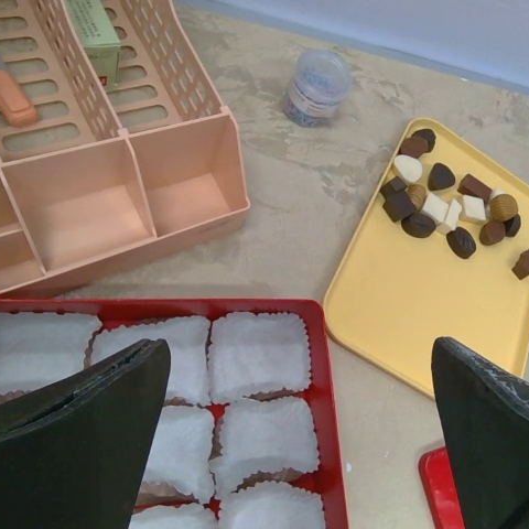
Input: Find the left/right offset of the box @ (94,28) relative to the tips of the gripper.
Output: Left by 7.0 in
Input: How far forward is the chocolate @ (461,239), measured from the fingertips along where the gripper points?
Output: 11.2 in
Input: Is the chocolate @ (461,239) leftward or rightward of the gripper?
Output: Right
Input: How far would my fingertips travel in a straight line to get to the yellow tray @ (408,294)?
Output: 13.3 in
Input: how far forward must the claw go to be level with the peach perforated desk organizer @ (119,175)
Output: 8.6 in
